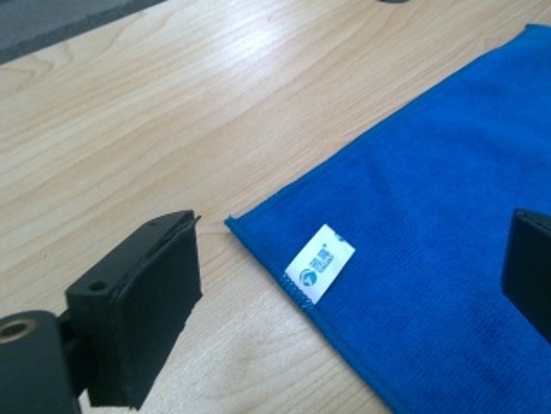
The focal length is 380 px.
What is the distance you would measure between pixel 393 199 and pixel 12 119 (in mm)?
222

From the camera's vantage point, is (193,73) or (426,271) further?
(193,73)

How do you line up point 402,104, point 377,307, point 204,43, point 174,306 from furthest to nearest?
point 204,43, point 402,104, point 377,307, point 174,306

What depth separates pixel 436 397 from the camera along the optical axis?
153 millimetres

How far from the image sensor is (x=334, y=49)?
0.264 meters

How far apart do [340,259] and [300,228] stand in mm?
26

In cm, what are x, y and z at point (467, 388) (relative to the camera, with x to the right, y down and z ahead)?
(8.3, 7.9, 15.4)

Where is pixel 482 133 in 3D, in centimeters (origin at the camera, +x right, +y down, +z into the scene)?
(13.1, -4.6, 22.4)

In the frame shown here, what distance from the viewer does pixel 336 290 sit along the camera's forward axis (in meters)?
0.176

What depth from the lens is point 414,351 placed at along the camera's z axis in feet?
0.532

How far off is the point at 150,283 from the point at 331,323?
11.4 cm

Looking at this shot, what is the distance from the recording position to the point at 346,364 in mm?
162

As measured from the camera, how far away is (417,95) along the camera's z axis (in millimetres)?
243

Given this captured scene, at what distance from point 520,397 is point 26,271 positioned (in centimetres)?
22.9

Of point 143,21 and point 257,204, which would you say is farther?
point 143,21

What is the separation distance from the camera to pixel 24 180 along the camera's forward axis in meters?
0.208

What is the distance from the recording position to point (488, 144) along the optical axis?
0.220m

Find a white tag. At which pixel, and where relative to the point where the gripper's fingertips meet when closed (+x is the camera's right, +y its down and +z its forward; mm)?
(319, 263), offset (1, 20, 68)
